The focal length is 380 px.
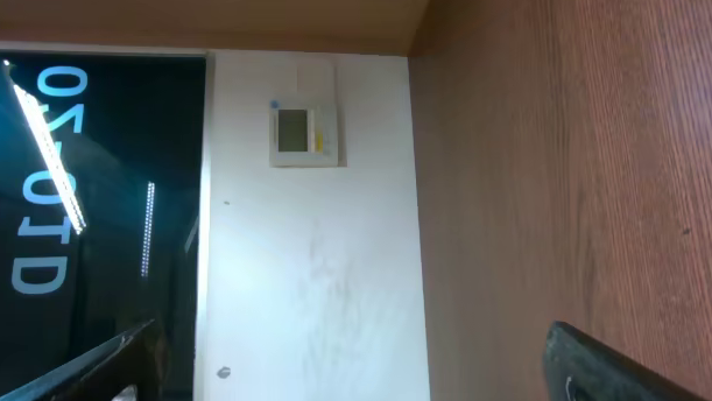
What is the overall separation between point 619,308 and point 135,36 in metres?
0.83

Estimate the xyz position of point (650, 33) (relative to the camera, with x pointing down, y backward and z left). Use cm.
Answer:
(-9.2, -20.6, -16.2)

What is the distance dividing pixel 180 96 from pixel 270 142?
219mm

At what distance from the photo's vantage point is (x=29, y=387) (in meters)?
0.06

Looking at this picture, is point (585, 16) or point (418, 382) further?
point (418, 382)

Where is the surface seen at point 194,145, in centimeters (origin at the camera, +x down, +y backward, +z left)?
(-10.4, -71.0, 30.5)

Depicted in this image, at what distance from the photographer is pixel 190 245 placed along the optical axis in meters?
0.67

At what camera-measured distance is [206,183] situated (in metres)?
0.66

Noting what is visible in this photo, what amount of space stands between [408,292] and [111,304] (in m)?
0.51

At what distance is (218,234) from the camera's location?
64.2cm

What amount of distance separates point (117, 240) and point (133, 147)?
173 millimetres

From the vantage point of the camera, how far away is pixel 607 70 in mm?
236

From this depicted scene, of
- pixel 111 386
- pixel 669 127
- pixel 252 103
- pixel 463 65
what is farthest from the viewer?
pixel 252 103

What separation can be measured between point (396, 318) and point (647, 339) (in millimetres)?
460

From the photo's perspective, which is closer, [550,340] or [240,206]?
[550,340]

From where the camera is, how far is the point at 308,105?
0.70 metres

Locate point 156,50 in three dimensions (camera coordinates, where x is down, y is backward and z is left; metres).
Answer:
(-0.293, -0.734, 0.389)

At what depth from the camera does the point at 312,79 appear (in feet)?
2.35

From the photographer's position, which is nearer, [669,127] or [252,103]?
[669,127]

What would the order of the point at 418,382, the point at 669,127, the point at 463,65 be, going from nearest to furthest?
the point at 669,127
the point at 463,65
the point at 418,382

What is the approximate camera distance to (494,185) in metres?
0.39

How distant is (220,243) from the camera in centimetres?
63.9

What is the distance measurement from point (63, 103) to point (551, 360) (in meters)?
0.88
